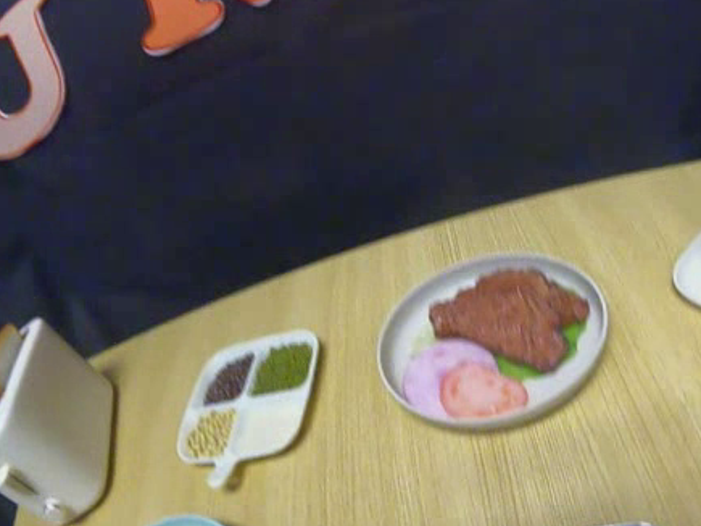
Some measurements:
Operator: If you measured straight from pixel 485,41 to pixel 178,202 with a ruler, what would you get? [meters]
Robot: 0.483 m
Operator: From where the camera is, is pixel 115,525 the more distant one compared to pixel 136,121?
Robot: Nope
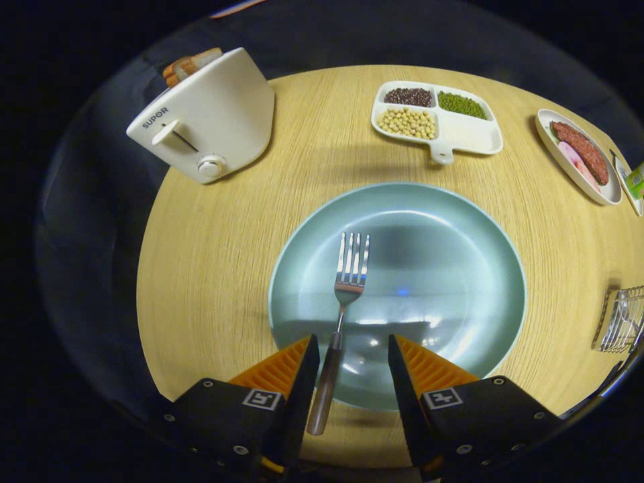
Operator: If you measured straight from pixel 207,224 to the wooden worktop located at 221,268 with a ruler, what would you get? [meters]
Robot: 0.077 m
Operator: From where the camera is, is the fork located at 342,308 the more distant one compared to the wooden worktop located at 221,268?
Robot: Nope
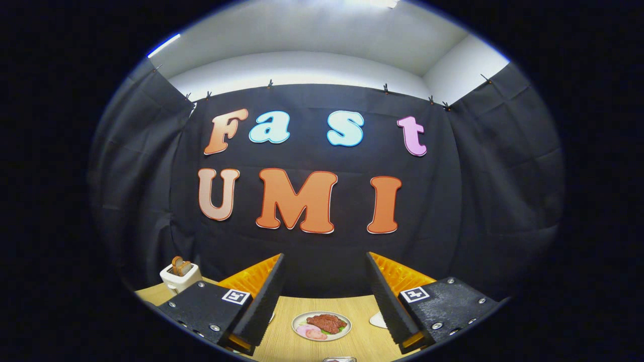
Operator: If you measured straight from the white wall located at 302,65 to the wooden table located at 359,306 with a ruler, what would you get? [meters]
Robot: 1.822 m
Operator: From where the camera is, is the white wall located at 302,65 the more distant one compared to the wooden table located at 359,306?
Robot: Yep
